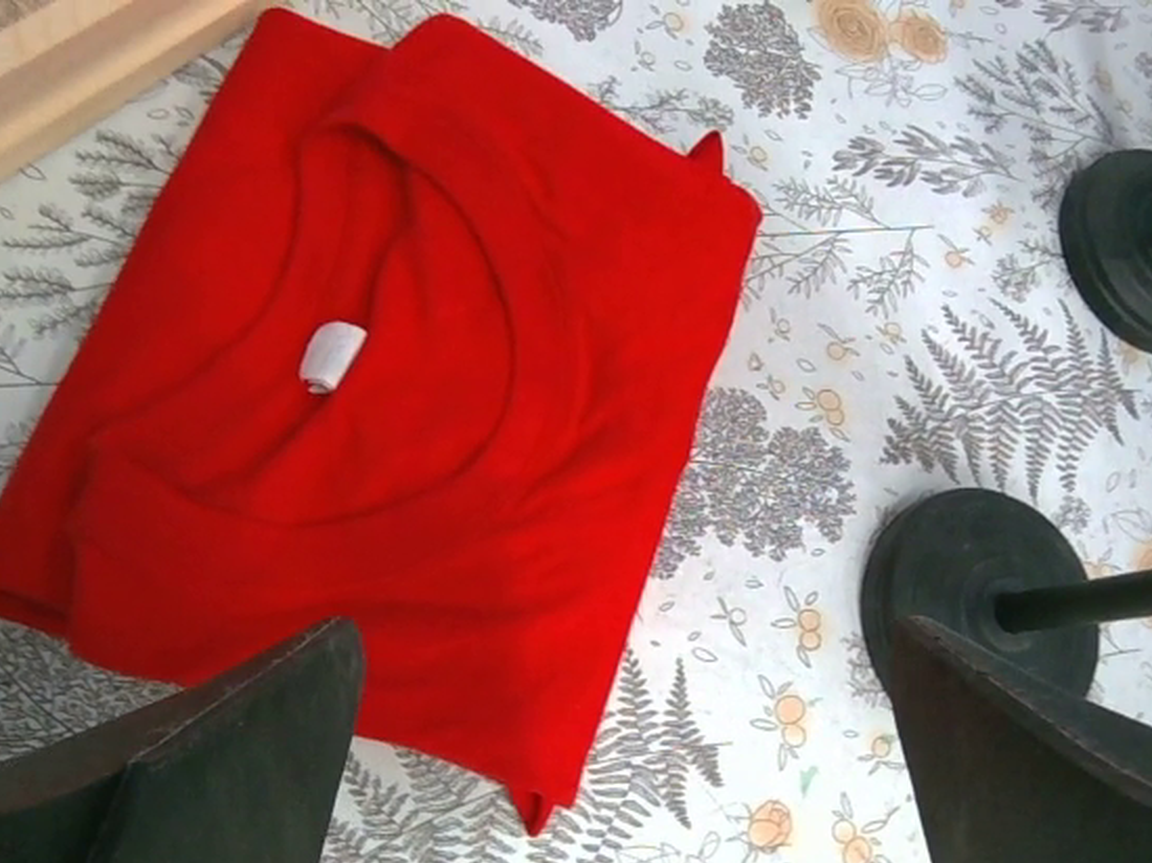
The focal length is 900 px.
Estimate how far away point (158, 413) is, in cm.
28.0
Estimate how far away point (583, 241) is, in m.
0.33
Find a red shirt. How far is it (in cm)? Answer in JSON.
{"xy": [413, 197], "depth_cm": 31.4}
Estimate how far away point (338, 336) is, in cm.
30.1
